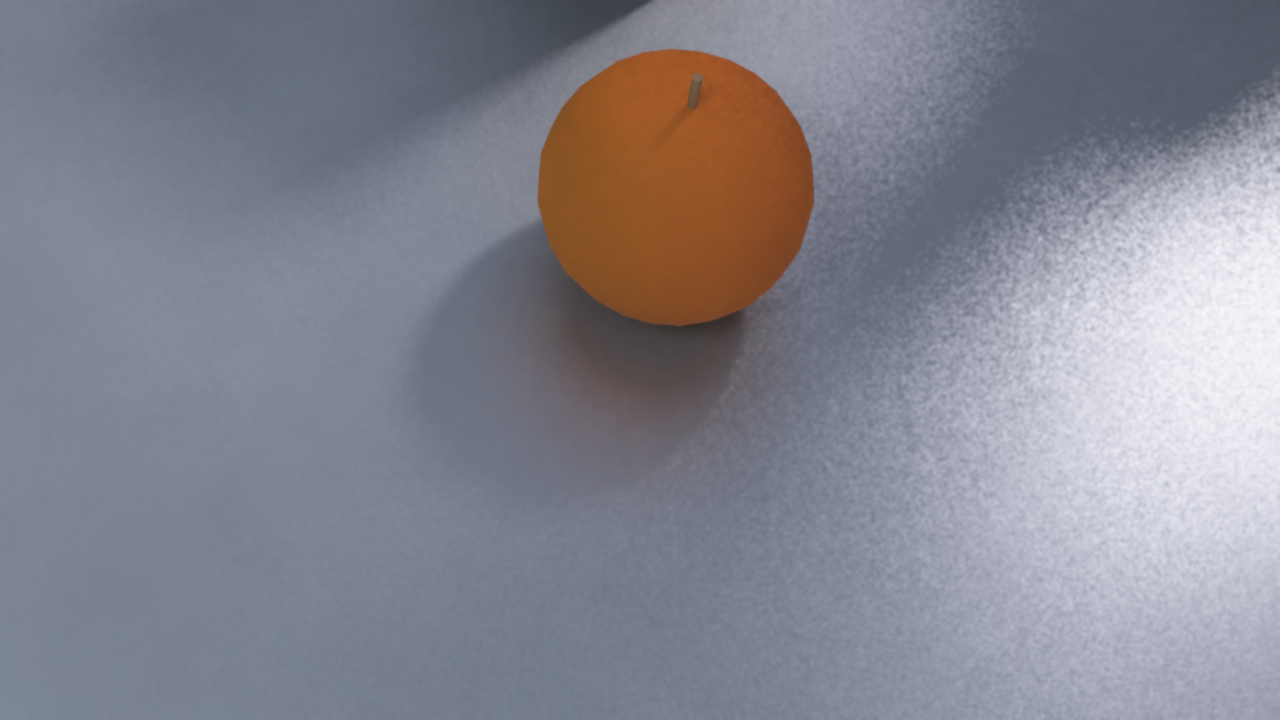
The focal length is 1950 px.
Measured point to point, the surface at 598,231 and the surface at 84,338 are 13.2 centimetres apart.
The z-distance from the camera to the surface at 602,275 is 47.0 centimetres.
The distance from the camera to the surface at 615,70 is 47.5 centimetres.
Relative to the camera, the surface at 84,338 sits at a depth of 48.4 centimetres.
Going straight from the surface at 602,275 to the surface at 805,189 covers 5.4 centimetres.
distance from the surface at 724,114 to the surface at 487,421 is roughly 9.6 centimetres
